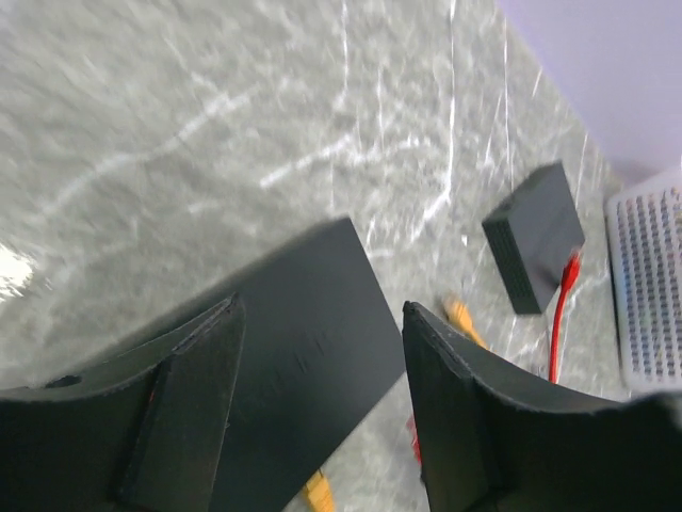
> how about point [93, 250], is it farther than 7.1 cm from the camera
Yes
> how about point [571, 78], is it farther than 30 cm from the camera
Yes
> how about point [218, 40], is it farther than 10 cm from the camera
Yes
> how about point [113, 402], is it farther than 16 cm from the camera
No
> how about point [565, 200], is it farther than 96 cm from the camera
No
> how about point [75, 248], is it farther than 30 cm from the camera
No
